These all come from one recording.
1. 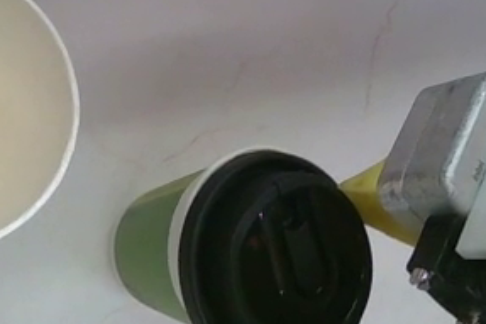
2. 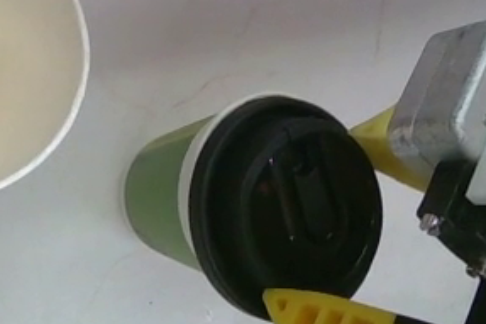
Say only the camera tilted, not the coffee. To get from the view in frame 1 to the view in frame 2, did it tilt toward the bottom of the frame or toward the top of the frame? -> Toward the bottom of the frame.
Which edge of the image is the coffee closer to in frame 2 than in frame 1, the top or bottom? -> Top.
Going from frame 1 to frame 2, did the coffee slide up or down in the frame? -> Up.
